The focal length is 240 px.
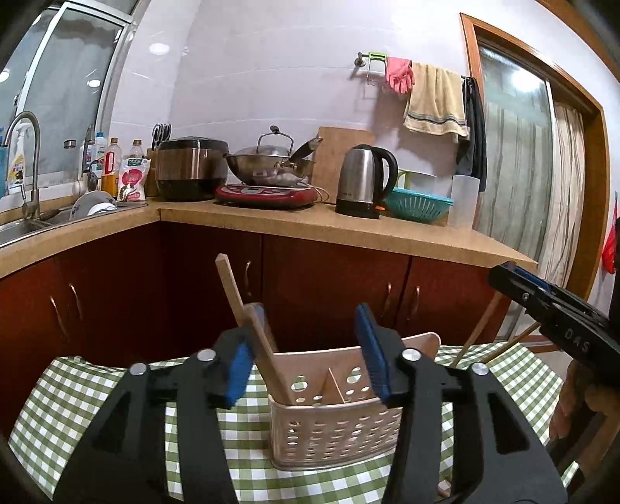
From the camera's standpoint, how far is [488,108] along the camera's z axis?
984 mm

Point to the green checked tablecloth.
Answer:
(97, 396)

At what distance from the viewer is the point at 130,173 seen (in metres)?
0.72

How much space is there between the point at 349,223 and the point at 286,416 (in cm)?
50.5

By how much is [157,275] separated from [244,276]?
12.44 inches

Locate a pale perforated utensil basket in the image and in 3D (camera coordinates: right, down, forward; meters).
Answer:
(333, 423), at (0.018, 0.135, 0.151)

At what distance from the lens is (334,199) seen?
1.01m

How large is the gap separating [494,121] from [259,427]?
1774 mm

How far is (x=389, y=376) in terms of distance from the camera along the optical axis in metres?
0.07

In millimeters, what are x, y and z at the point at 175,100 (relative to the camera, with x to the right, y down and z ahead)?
(-827, -921, 1083)

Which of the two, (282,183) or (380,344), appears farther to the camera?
(282,183)

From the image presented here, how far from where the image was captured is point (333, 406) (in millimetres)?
141

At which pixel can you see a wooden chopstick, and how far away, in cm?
(267, 349), 11.5 cm

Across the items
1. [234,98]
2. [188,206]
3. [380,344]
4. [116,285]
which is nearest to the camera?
[380,344]

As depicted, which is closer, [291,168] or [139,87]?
[291,168]

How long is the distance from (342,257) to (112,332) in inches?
25.61

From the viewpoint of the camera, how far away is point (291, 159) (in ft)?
2.11

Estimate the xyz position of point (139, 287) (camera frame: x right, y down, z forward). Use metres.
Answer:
(-0.507, 0.110, 0.572)

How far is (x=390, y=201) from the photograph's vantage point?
2.685ft

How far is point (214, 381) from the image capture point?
0.07 m
